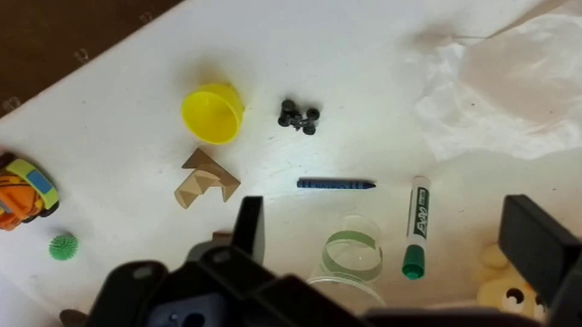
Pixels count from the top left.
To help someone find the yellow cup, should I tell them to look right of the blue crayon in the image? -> no
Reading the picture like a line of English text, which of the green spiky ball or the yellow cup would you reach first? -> the green spiky ball
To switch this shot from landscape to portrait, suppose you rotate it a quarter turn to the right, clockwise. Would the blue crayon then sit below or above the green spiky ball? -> below
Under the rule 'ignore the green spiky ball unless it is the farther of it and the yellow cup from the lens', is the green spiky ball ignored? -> no
